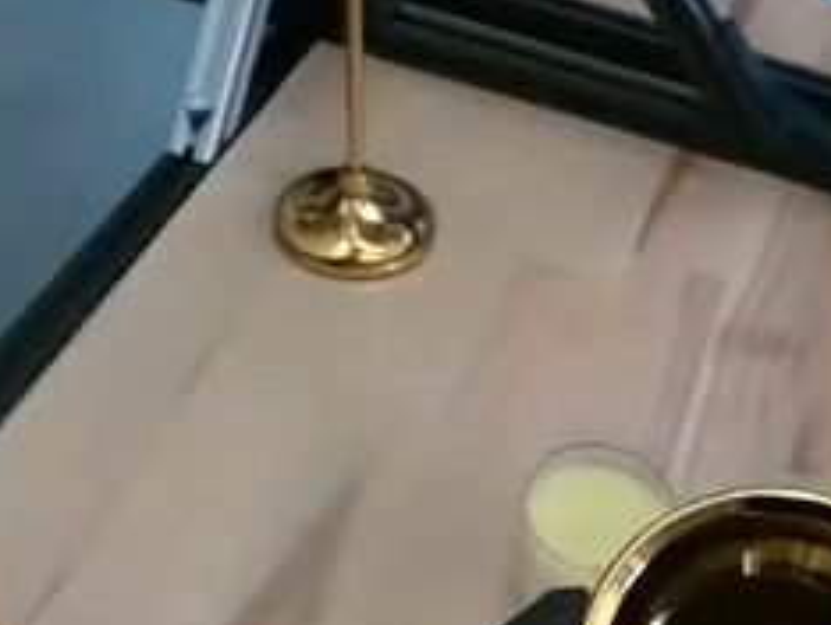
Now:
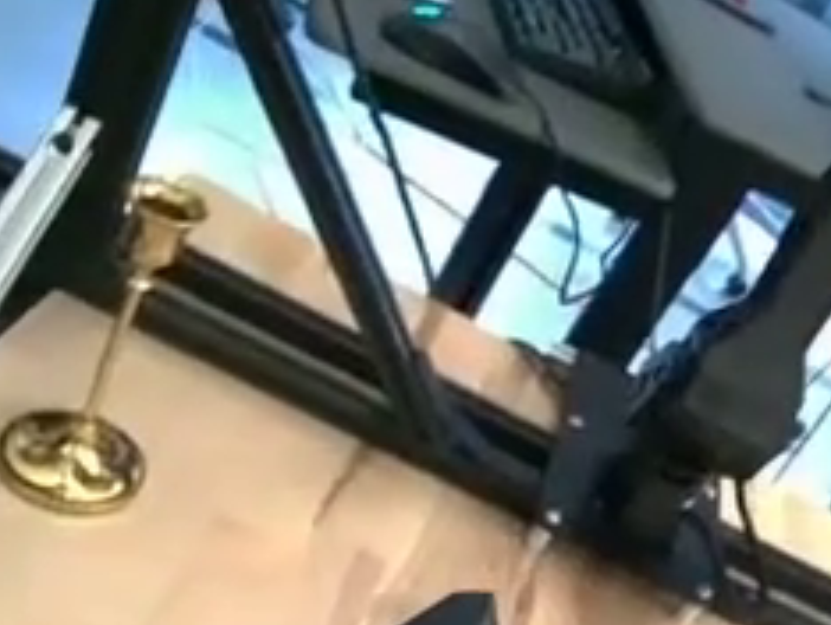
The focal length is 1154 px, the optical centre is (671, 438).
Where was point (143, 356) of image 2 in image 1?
[423, 96]
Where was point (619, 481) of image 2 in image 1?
out of view
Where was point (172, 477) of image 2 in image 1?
[464, 222]
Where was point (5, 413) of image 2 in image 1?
[281, 182]
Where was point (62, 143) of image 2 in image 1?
out of view
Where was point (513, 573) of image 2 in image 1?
out of view
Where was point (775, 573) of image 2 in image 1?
out of view
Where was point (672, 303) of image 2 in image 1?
out of view
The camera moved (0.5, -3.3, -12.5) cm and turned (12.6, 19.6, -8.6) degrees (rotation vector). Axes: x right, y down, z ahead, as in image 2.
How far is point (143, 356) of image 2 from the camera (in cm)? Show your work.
Match in image 1: (423, 96)
Lens distortion: small
Corrected for the turn = (423, 96) rotated by (-12.6, -19.6, 8.6) degrees = (25, 266)
Shift in x = 25 - 143 = -118 px
Pixels from centre = 25 - 671 = -646 px
Depth = (focal length * move right - pixels from centre * move ahead) / shift = (1154 * 0.5 - (-646) * (-12.5)) / (-118) = (577 - 8075) / (-118) = -7498 / (-118) = 63.5 cm
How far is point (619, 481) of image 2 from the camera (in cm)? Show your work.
Match in image 1: out of view, so can't triangulate
Depth: about 72.1 cm
